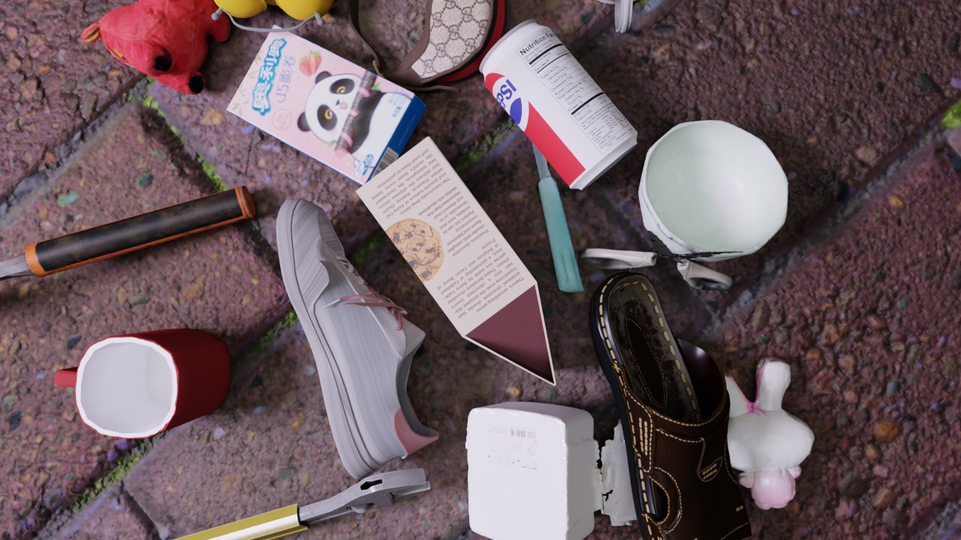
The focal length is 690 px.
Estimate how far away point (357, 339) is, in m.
0.52
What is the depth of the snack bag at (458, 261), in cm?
56.1
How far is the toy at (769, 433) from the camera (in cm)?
57.2
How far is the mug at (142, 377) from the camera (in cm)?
57.5
